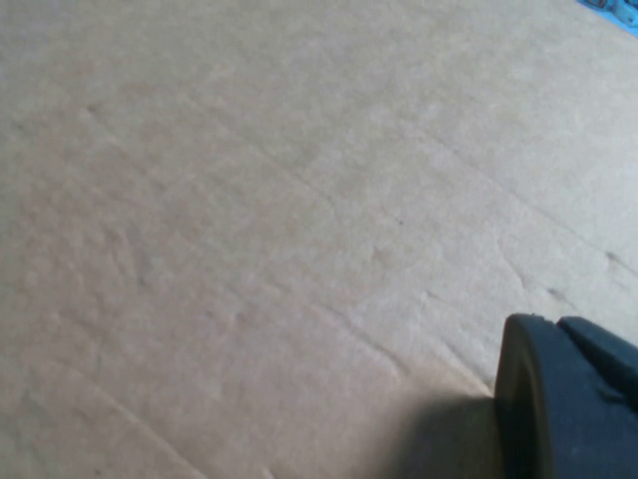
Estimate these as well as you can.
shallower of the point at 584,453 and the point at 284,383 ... The point at 584,453.
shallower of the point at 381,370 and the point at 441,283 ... The point at 381,370.
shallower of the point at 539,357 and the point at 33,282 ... The point at 539,357.
